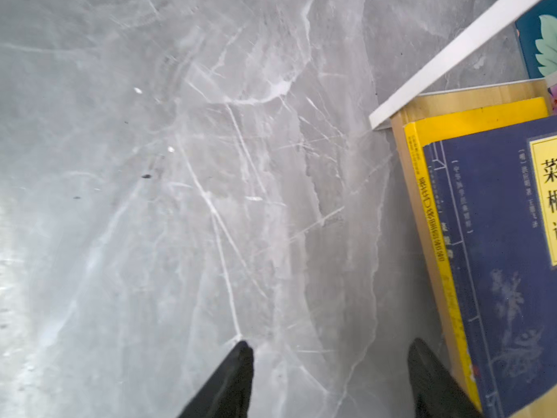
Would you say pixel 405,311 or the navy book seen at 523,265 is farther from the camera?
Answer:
pixel 405,311
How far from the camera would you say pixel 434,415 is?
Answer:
6.5 cm
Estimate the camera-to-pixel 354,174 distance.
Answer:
22.0 cm
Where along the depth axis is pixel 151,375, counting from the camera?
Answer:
18.3 cm
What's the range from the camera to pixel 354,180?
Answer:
22.0 cm
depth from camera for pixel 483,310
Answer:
16.9 cm
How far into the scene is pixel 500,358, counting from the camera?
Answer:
16.8 cm
